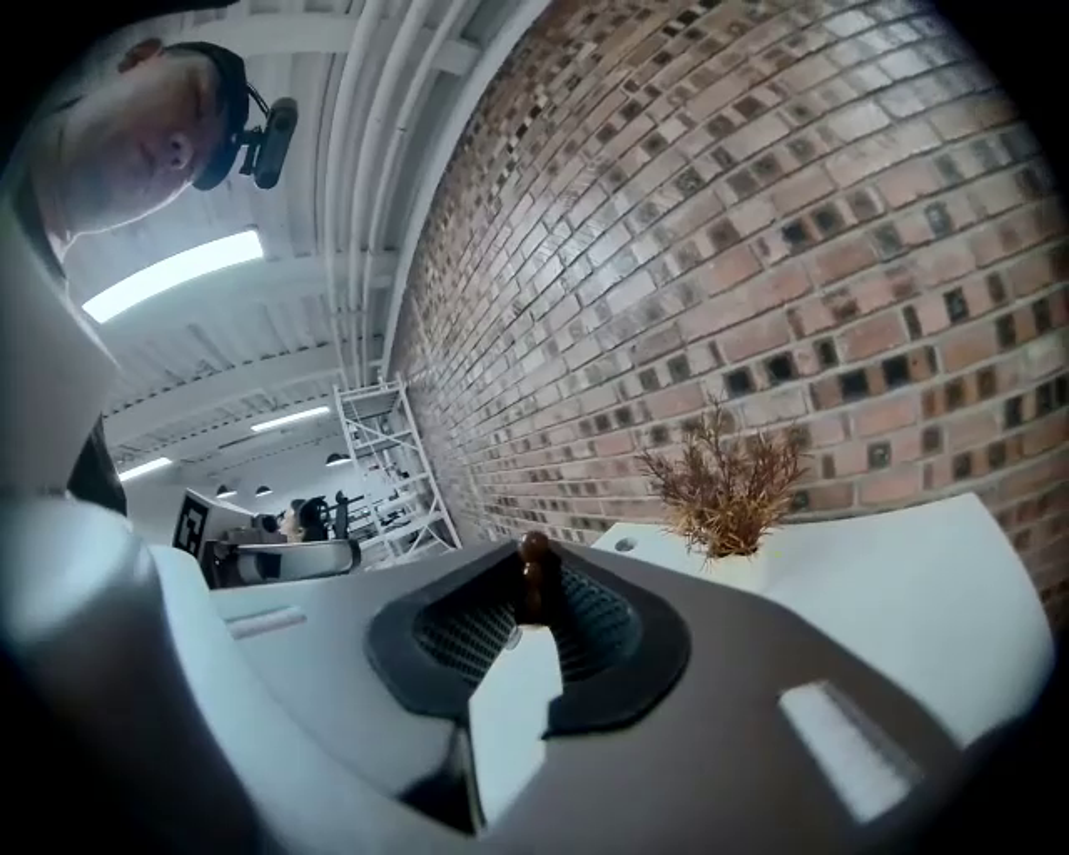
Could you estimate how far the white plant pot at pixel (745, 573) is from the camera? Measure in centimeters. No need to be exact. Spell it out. twenty-six centimetres
